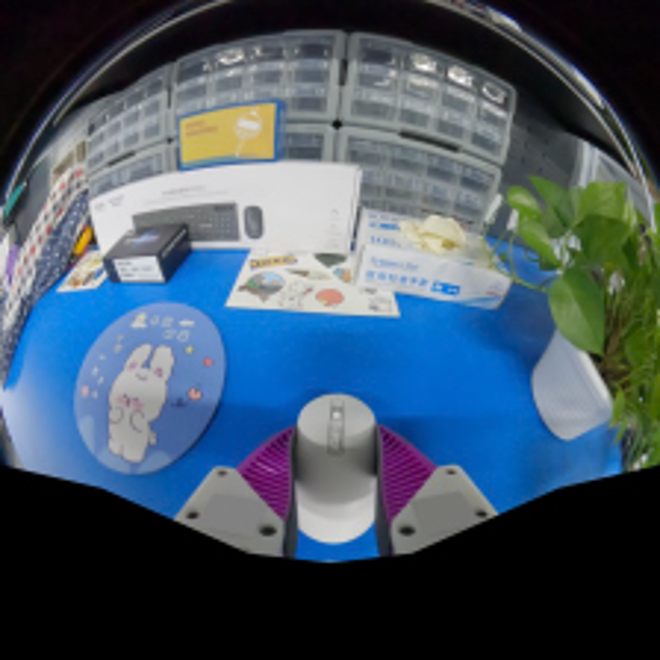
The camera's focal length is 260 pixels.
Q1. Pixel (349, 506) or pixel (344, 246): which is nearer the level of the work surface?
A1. Pixel (344, 246).

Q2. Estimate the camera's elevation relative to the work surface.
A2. Around 20.6 cm.

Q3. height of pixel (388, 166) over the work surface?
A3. Around 13.9 cm.

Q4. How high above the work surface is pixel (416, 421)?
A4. Around 0.0 cm.

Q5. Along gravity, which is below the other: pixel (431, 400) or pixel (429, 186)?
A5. Pixel (431, 400).

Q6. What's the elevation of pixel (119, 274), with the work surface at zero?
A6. Around 1.8 cm.

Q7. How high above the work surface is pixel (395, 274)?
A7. Around 3.1 cm.

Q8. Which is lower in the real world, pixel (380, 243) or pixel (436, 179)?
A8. Pixel (380, 243).

